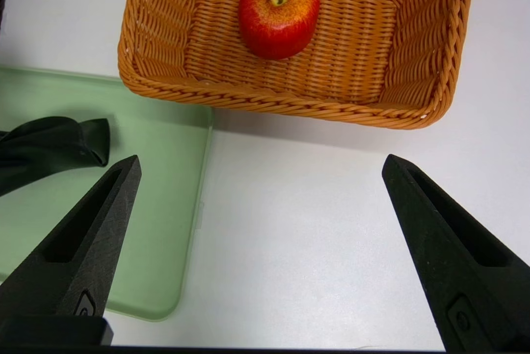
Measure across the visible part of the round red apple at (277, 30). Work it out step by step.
Real size ≈ 7.0 cm
Edges: (239, 30), (314, 30)
Apparent size = 314 − 239 = 75 px
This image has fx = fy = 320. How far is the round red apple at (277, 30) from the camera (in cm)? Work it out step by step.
Depth = focal length × real size ÷ apparent size = 320 × 7.0 ÷ 75 = 29.9 cm
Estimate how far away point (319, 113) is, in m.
0.27
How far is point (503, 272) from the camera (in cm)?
7.0
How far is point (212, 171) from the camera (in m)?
0.37
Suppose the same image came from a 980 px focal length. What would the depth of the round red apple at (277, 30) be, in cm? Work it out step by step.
Depth = focal length × real size ÷ apparent size = 980 × 7.0 ÷ 75 = 91.5 cm
